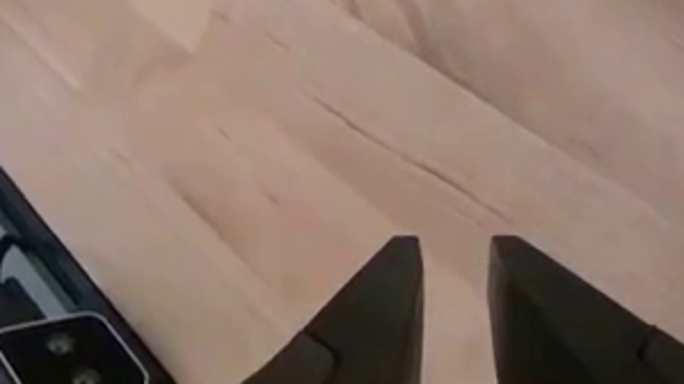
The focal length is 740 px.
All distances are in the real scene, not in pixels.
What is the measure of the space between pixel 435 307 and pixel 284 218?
0.064 metres

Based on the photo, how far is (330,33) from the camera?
0.244 m

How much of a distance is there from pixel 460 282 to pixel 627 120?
6.6 cm

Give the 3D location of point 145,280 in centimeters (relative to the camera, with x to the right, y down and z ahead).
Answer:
(-7.6, 3.4, 29.6)

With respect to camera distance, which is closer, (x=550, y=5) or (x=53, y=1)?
(x=550, y=5)

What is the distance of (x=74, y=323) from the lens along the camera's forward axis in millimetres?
281

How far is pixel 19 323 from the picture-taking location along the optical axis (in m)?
0.281

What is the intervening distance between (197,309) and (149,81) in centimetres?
9.2

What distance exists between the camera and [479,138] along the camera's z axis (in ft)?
0.695

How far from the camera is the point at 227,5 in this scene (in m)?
0.272

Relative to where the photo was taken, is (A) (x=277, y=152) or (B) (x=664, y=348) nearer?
(B) (x=664, y=348)

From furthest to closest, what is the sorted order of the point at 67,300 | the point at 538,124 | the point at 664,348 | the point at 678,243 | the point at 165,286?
the point at 67,300 → the point at 165,286 → the point at 538,124 → the point at 678,243 → the point at 664,348

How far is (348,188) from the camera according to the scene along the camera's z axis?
9.40 inches

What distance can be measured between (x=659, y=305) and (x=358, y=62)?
116 millimetres

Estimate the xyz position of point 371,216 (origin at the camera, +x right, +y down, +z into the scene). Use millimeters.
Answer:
(10, 7, 234)

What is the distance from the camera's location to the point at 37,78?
34.1 centimetres

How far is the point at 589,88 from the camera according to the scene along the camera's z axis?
19.3cm

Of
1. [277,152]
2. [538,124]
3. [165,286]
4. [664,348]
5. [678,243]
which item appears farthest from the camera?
[165,286]

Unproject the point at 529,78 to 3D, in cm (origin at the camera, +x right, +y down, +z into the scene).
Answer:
(5.3, -3.2, 20.3)

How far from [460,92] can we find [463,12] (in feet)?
0.079

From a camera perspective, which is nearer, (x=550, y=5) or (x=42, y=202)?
(x=550, y=5)

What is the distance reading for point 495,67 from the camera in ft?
0.685
